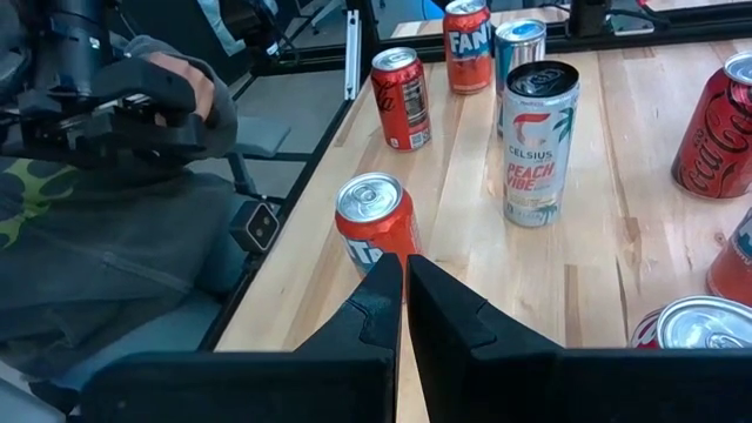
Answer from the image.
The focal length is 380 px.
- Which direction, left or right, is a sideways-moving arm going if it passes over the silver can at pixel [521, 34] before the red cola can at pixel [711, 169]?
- right
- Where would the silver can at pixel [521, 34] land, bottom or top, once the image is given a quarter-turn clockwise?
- bottom
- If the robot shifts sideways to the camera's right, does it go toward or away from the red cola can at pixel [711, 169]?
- toward
